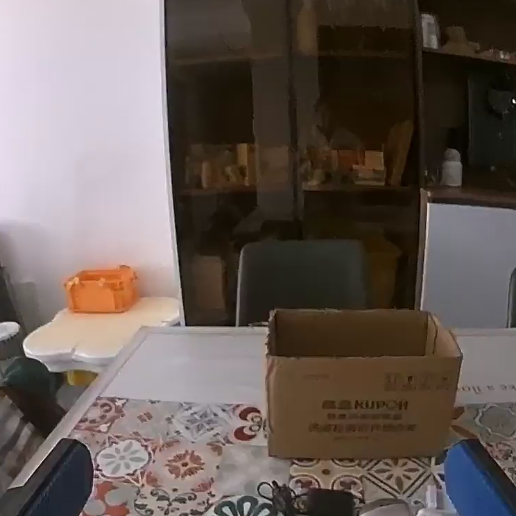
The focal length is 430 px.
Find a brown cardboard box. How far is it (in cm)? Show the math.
Position in the image: (356, 383)
Opposite edges: (265, 383), (457, 383)
Span in the image = 457 - 265 = 192 px
Actual span ~ 22.6 cm
Depth = focal length * actual span / span in the image = 430 * 22.6 / 192 = 50.6 cm
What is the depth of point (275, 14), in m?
1.129
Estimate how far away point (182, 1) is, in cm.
112.0
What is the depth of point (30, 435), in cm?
62.9
